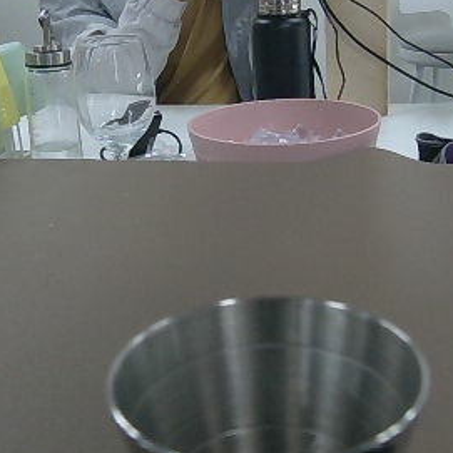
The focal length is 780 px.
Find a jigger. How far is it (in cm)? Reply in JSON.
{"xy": [263, 410], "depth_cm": 13.6}
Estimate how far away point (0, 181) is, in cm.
61.4
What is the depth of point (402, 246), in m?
0.45
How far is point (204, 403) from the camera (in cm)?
13.4
